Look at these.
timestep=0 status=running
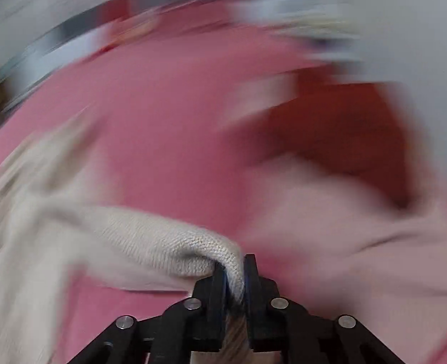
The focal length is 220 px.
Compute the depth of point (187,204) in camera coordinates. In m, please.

0.238 m or so.

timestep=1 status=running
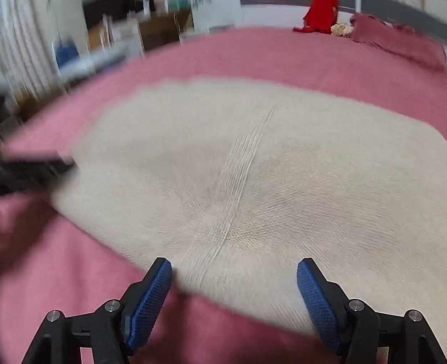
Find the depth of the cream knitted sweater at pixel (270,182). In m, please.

0.151 m or so.

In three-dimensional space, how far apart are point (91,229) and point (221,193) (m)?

Best guess: 0.105 m.

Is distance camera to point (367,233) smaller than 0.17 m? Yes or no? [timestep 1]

Yes

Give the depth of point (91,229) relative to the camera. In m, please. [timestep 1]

The depth is 0.145 m.

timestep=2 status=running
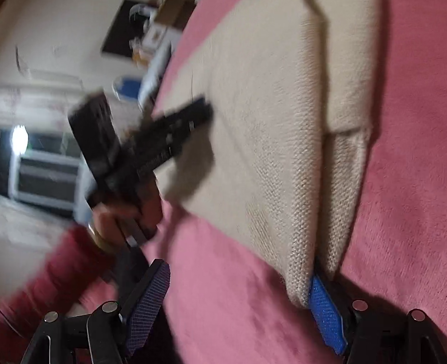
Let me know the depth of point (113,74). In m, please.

2.089 m.

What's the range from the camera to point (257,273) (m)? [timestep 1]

It's 0.106 m away.

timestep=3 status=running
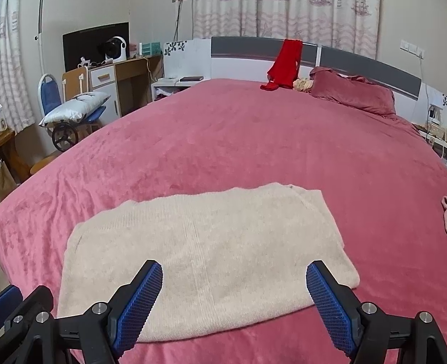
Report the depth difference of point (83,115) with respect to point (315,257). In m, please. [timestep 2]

0.072 m, approximately.

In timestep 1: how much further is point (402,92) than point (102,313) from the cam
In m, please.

0.225 m behind.

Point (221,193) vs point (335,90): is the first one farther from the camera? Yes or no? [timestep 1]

No

